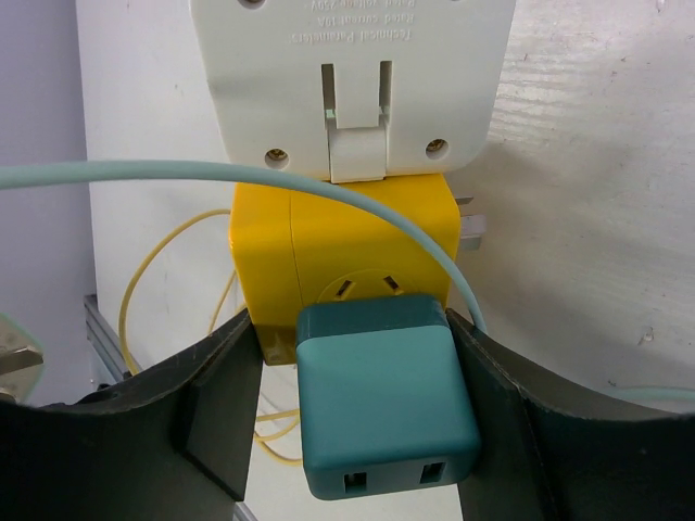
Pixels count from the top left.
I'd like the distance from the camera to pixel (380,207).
3.9in
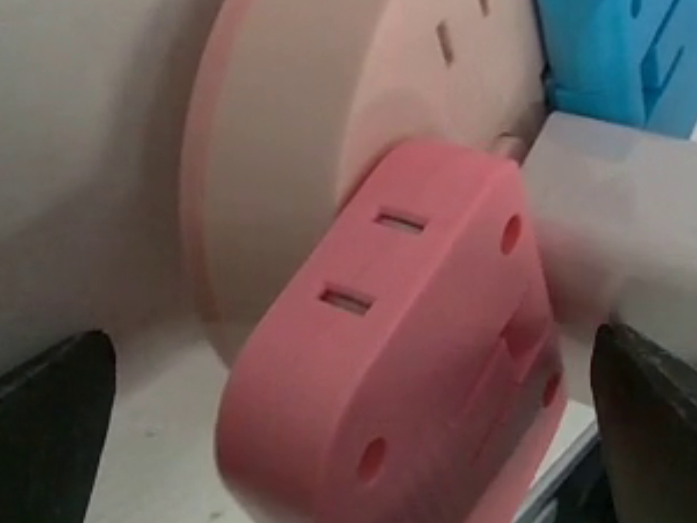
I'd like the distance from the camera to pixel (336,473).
4.1in
